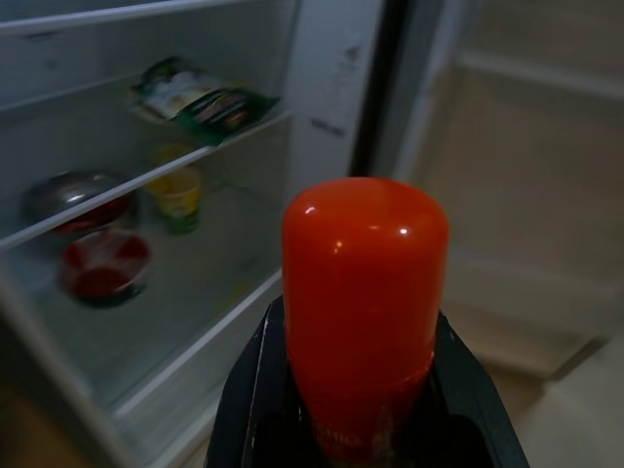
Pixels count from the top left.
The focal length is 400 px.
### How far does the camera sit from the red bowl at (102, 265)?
0.632m.

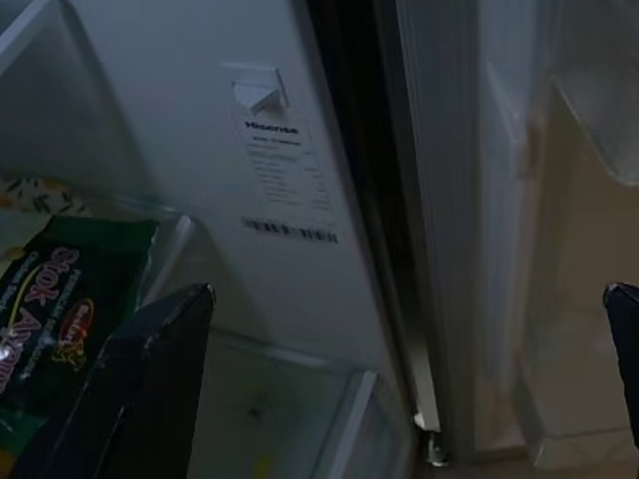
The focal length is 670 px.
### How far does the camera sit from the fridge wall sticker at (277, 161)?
0.401m.

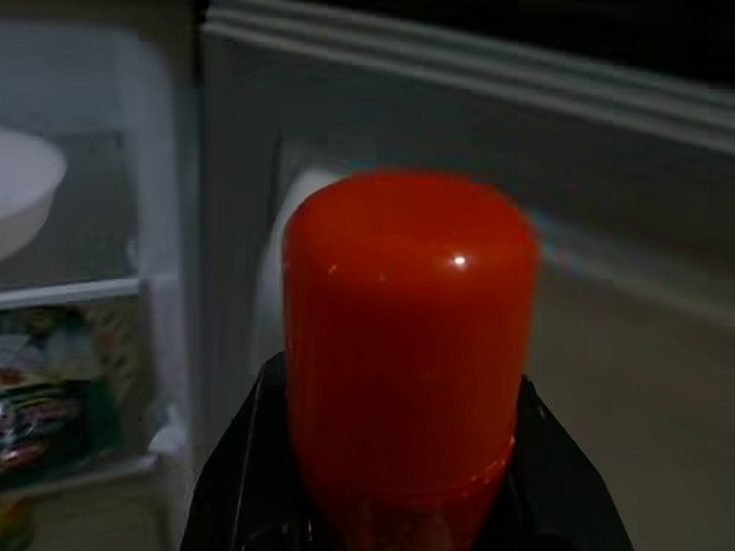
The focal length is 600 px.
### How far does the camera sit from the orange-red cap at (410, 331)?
0.058m.

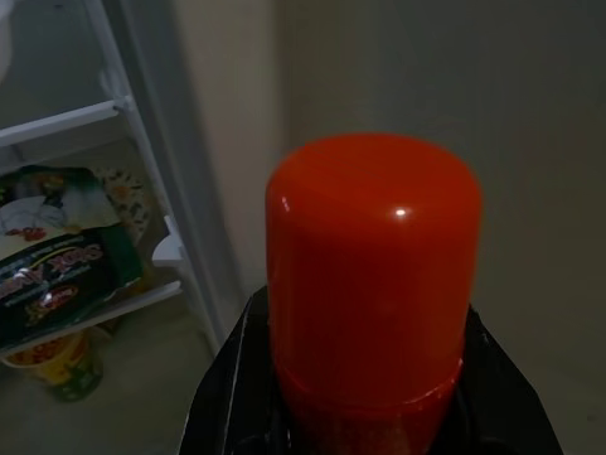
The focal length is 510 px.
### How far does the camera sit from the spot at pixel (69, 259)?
0.499m.

